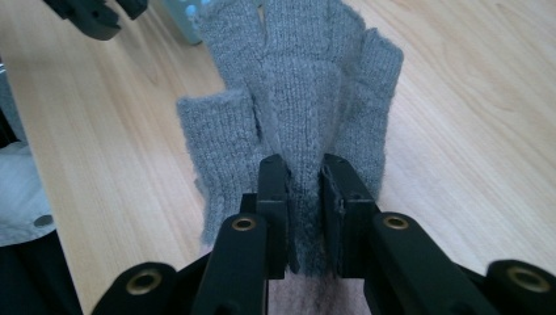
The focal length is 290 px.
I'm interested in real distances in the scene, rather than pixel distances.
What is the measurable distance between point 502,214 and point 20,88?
42.3cm

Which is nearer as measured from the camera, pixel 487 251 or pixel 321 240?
pixel 321 240

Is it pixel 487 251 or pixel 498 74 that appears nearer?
pixel 487 251

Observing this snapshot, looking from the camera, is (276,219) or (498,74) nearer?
(276,219)

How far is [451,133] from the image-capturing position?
0.714 feet

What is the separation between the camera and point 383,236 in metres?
0.065

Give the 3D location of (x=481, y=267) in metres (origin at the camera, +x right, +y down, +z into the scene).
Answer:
(0.138, 0.073, 0.190)

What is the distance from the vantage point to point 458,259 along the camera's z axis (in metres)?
0.193

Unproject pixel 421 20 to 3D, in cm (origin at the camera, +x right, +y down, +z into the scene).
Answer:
(12.8, -12.2, 24.9)

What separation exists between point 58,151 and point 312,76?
0.829ft

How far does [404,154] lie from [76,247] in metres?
0.263

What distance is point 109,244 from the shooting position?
21.7 cm

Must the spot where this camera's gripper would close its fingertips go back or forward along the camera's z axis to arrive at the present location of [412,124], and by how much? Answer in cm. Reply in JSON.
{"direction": "forward", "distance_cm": 11.0}

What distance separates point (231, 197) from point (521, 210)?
0.206 metres

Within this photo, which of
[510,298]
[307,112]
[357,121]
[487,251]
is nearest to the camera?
[510,298]

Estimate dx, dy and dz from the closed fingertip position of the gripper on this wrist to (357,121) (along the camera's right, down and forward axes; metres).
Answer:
(0.026, -0.024, 0.010)

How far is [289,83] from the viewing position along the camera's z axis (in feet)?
0.313

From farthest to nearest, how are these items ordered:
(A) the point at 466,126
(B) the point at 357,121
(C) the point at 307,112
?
(A) the point at 466,126
(B) the point at 357,121
(C) the point at 307,112

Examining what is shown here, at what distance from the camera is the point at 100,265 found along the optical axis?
0.699 feet

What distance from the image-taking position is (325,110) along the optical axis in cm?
9.7

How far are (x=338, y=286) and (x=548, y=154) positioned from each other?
0.215 meters

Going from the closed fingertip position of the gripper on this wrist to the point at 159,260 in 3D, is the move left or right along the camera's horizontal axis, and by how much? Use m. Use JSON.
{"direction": "left", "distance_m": 0.096}

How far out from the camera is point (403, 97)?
0.229 metres

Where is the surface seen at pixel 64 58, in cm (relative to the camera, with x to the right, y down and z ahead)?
(-20.6, -9.7, 27.5)

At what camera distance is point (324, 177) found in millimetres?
93

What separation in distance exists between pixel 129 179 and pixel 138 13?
128mm

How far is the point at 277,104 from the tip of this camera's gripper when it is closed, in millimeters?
32
